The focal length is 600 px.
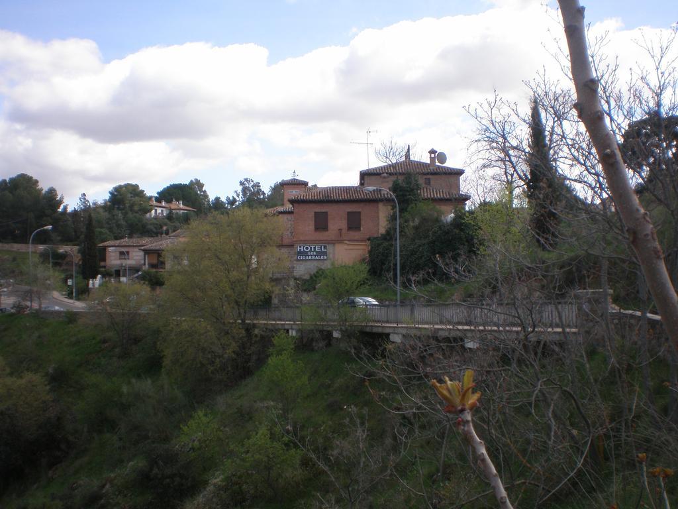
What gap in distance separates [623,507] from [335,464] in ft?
41.3

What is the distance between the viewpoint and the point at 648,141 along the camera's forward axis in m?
9.23

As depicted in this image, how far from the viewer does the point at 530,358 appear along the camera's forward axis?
965 centimetres

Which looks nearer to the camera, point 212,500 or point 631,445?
point 631,445

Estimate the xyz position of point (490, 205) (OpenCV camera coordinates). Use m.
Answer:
(6.66, -2.14, 26.55)

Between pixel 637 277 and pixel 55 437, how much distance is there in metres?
30.4

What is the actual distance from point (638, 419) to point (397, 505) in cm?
563

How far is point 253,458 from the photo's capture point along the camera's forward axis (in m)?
19.3

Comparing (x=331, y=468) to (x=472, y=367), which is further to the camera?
(x=331, y=468)

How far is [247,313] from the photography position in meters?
34.4

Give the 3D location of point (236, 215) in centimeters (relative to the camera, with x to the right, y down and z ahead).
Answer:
(-583, -219, 3416)

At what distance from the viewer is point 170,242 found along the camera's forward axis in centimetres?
3816

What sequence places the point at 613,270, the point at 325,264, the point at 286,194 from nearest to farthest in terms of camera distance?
the point at 613,270, the point at 325,264, the point at 286,194

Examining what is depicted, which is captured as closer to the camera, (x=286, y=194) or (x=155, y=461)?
(x=155, y=461)

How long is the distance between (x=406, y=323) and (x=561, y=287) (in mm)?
7081

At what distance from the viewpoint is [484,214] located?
25469 mm

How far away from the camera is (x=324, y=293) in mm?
28438

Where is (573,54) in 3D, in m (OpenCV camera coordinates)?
(0.89, -0.76, 2.28)

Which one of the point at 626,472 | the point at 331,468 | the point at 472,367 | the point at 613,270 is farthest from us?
the point at 331,468

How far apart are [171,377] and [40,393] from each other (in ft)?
22.4

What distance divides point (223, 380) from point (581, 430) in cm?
2457

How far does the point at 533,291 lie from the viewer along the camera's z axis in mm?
11695

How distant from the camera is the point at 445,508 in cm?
1088
